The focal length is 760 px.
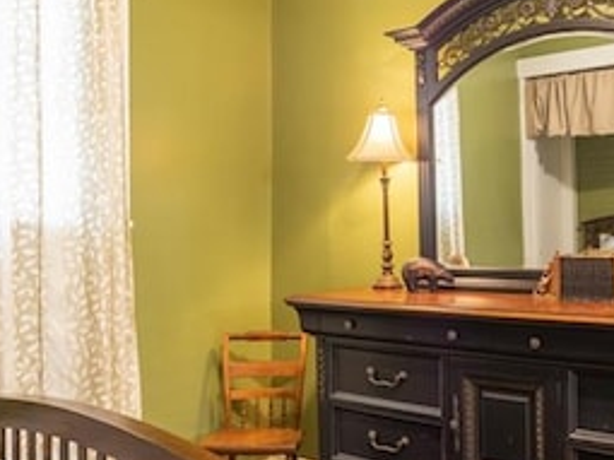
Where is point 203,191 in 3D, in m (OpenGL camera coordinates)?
(-0.44, 0.16, -3.34)

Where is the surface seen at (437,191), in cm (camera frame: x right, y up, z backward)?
(51, 15, -296)

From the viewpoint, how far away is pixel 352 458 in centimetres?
257

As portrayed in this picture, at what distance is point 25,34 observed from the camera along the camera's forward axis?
269 centimetres

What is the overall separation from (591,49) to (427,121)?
682 millimetres

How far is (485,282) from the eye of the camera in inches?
108

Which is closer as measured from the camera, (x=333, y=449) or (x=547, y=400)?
(x=547, y=400)

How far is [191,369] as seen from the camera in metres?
3.26

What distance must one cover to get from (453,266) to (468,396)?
728 millimetres

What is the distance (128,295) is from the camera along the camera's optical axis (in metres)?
2.92

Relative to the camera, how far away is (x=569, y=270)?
2.38 metres

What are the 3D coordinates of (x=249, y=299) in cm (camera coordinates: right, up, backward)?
(-26, -33, -353)

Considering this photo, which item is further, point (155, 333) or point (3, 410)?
point (155, 333)

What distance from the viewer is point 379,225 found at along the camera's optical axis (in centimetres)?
321

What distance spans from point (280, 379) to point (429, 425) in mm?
1241

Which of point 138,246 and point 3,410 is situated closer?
point 3,410

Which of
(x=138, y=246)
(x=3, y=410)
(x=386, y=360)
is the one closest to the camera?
(x=3, y=410)

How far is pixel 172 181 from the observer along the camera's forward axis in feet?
10.6

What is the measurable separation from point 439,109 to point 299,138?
79cm

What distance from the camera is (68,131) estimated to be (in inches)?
112

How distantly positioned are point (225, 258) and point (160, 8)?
1075 mm

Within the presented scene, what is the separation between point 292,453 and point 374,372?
0.64 m

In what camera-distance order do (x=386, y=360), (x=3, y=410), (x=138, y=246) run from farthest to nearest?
(x=138, y=246), (x=386, y=360), (x=3, y=410)
